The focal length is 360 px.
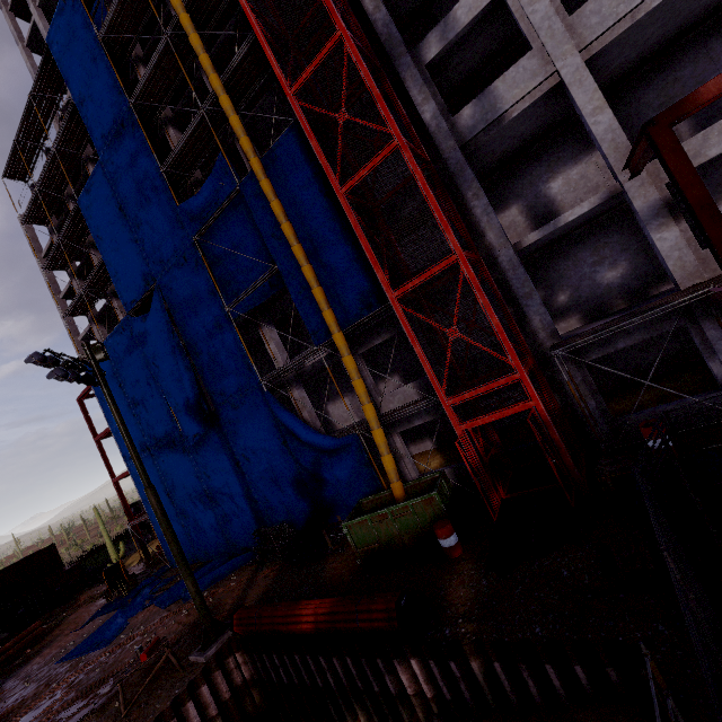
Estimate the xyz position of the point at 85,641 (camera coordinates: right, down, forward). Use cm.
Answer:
(-1451, 1474, 1898)

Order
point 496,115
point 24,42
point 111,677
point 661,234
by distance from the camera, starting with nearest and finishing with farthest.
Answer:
point 661,234 → point 496,115 → point 111,677 → point 24,42

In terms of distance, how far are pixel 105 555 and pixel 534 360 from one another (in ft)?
161

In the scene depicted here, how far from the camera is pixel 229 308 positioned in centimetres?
1775

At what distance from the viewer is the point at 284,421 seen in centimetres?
1659

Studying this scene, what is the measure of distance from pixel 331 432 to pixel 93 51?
980 inches

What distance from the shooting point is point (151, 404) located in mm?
22828

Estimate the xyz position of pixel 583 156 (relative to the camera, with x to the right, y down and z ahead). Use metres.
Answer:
(8.93, -8.21, 14.47)

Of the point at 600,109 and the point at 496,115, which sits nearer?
the point at 600,109

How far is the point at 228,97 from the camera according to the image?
1495 centimetres

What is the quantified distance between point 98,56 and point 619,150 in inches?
990

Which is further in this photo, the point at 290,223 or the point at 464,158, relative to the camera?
the point at 290,223

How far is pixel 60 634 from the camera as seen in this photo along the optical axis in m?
22.7

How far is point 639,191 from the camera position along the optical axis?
1068 cm

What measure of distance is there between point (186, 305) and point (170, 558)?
1836 centimetres

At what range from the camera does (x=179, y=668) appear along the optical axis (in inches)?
457

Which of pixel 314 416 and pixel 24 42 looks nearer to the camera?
pixel 314 416

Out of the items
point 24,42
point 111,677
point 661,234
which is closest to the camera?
point 661,234

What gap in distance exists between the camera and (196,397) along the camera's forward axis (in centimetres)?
1986

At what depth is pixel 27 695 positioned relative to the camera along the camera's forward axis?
15.8m

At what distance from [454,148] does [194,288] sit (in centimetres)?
1383

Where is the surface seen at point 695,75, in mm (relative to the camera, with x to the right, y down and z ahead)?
(11611, -9927, 12531)

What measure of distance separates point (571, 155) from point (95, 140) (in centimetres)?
2483
